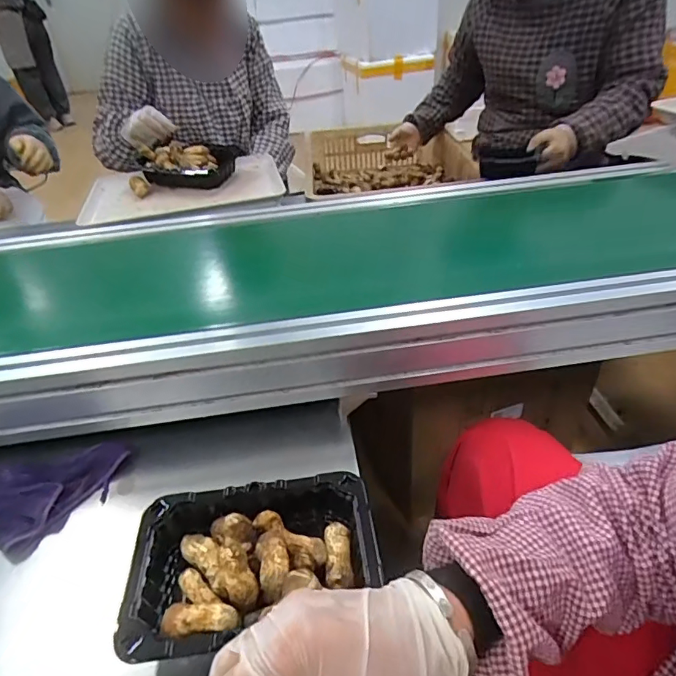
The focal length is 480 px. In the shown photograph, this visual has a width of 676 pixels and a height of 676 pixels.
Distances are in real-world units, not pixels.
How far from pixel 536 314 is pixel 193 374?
335 millimetres

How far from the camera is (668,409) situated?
3.885ft

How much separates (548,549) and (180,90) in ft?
3.49

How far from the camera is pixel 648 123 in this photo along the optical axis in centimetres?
86.4

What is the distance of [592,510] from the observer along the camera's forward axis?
32.5 cm

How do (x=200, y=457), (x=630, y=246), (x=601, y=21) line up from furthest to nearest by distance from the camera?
1. (x=601, y=21)
2. (x=630, y=246)
3. (x=200, y=457)

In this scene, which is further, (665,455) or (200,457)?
(200,457)

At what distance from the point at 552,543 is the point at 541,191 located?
53.8 centimetres

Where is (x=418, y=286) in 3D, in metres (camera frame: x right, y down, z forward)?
(0.138, -0.089, 0.823)

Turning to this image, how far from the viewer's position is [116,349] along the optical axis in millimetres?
445

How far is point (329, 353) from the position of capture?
463 millimetres

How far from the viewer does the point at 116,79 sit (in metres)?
0.99

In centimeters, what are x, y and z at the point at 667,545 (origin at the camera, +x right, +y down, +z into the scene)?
(20.9, 13.2, 30.5)

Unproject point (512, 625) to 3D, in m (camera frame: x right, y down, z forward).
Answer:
(0.095, 0.157, 0.263)

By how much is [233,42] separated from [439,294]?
2.408 ft

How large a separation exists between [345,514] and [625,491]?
21.5cm

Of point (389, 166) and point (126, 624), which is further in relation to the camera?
point (389, 166)

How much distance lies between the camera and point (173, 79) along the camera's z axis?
0.99 meters

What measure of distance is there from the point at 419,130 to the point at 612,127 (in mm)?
496

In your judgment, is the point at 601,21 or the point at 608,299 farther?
the point at 601,21

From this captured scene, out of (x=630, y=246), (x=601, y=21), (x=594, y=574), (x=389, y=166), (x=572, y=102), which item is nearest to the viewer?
(x=594, y=574)

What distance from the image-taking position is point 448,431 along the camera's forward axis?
0.96 meters

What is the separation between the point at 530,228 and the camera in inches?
29.19
